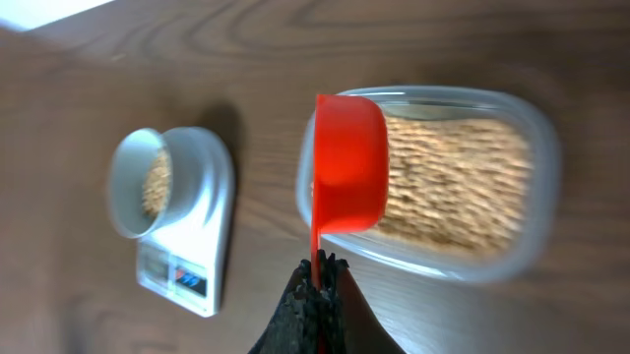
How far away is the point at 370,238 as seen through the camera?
0.765 feet

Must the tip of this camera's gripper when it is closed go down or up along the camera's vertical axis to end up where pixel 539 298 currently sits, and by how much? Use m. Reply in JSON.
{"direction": "down", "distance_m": 0.053}

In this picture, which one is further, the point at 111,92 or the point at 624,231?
the point at 111,92

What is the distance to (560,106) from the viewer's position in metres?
0.23

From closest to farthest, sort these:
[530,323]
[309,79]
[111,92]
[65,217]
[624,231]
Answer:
1. [624,231]
2. [530,323]
3. [309,79]
4. [111,92]
5. [65,217]

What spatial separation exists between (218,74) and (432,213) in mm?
329

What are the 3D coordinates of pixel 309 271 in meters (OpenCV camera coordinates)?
(-0.001, 0.028, 0.092)

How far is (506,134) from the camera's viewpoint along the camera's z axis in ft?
0.66

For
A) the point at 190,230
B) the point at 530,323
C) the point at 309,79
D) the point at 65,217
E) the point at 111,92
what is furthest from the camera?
the point at 65,217

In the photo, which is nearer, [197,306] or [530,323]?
[530,323]

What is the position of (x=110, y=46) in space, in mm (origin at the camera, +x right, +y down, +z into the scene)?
(-369, -236, 580)

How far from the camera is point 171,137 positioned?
14.90 inches

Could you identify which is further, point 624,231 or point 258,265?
point 258,265

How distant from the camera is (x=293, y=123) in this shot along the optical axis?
351mm

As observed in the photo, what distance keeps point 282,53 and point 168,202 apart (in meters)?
0.21

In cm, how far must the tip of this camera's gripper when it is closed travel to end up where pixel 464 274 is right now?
13.5

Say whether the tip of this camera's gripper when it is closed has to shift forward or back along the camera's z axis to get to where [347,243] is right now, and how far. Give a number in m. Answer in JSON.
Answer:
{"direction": "forward", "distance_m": 0.139}

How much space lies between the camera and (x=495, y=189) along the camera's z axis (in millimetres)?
206

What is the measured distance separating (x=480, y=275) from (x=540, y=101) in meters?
0.14

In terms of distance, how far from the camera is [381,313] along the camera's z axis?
0.932ft

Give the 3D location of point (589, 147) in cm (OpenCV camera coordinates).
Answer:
(19.1, -1.9, 21.8)

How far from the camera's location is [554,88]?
0.23m

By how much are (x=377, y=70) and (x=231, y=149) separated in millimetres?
199

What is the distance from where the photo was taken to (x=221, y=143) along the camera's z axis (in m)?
0.41

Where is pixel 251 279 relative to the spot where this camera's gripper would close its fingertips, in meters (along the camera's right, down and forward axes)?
(-0.069, 0.084, 0.269)

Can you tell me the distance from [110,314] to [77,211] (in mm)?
212
